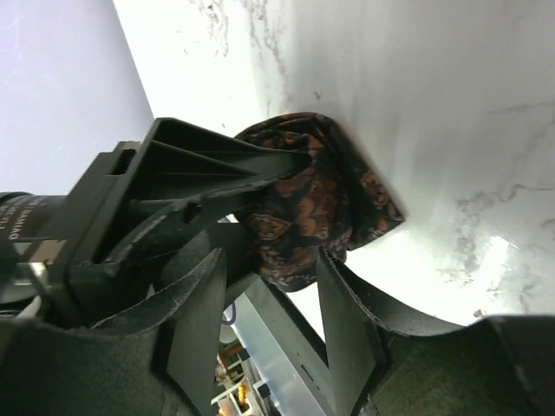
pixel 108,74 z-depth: 644 mm
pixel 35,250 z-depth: 98 mm
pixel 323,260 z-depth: 126 mm
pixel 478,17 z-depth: 88 mm
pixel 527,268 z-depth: 105 mm
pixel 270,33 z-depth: 179 mm
